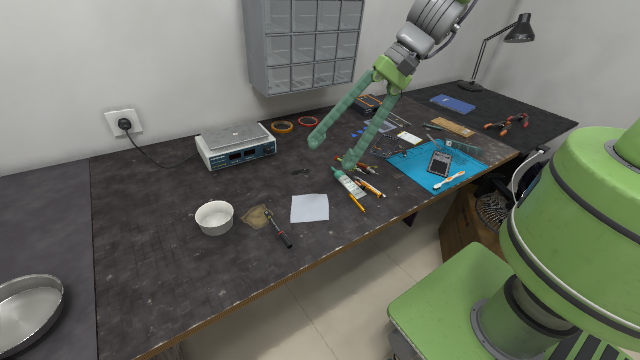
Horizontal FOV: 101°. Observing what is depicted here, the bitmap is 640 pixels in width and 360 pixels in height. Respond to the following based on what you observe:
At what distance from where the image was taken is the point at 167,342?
48.7 centimetres

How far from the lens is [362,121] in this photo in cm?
123.5

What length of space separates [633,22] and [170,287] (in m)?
2.354

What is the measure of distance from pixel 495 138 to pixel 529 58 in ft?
3.346

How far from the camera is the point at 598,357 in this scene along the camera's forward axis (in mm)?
765

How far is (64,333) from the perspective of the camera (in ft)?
1.581

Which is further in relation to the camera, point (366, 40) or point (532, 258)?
point (366, 40)

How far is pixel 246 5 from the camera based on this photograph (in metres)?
0.852

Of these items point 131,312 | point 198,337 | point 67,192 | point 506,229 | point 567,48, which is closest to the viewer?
point 131,312

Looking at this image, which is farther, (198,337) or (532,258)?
(198,337)

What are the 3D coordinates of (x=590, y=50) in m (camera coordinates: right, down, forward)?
(1.564, -0.749, 1.538)

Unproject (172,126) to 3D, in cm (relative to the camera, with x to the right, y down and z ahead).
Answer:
(-54.1, -19.6, 97.6)

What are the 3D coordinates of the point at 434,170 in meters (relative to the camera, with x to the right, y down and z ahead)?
(0.412, -0.034, 0.957)

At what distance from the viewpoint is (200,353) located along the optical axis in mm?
1142

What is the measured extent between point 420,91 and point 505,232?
124.2 cm

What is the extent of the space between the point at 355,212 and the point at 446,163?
46.1 cm

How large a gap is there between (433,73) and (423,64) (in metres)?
0.148

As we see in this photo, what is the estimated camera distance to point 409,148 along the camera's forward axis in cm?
107.8

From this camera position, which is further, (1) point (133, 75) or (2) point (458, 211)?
(2) point (458, 211)

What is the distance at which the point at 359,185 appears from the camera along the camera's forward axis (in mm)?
857

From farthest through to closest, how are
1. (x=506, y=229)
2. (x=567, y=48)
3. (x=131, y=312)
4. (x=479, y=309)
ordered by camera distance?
(x=567, y=48) → (x=479, y=309) → (x=506, y=229) → (x=131, y=312)

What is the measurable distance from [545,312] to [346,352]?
32.99 inches

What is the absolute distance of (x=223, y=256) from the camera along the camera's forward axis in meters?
0.629
